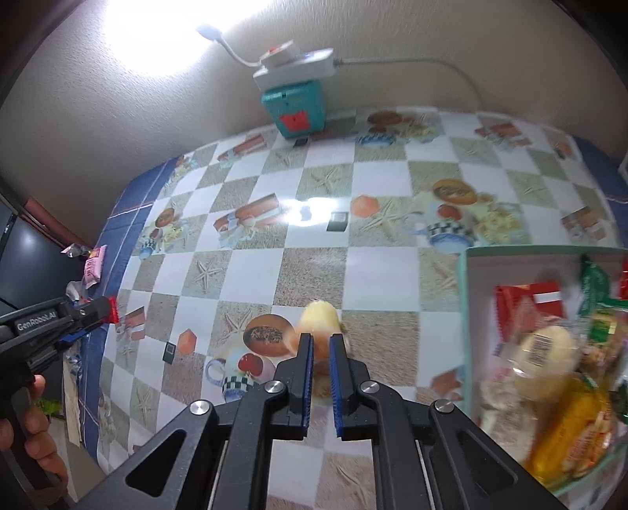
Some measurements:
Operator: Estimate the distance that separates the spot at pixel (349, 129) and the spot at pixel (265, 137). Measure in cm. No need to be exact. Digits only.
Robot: 15
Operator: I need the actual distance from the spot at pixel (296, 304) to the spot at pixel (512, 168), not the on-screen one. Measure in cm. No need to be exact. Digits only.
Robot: 32
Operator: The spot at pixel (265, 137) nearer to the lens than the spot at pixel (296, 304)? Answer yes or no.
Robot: no
